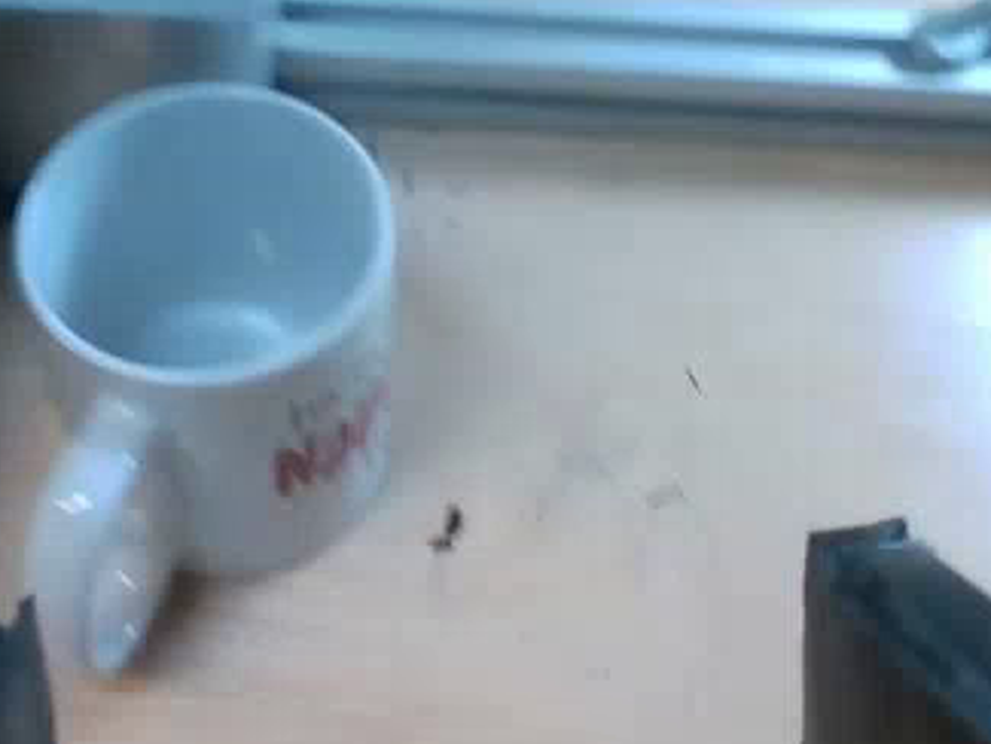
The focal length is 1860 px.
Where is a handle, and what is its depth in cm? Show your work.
Position in the image: (108, 513)
Edge pixels: (65, 657), (146, 414)
Size in the image = sqrt((146 - 65)**2 + (657 - 414)**2) = 256 px
Physical size ~ 5.6 cm
Distance = focal length * physical size / size in the image = 1860 * 5.6 / 256 = 40.7 cm
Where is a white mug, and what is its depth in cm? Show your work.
Position in the image: (208, 224)
Edge pixels: (199, 87), (219, 574)
Size in the image = sqrt((219 - 199)**2 + (574 - 87)**2) = 487 px
Physical size ~ 11.7 cm
Distance = focal length * physical size / size in the image = 1860 * 11.7 / 487 = 44.7 cm
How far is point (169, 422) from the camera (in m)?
0.39
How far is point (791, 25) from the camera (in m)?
0.52
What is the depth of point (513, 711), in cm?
43.5
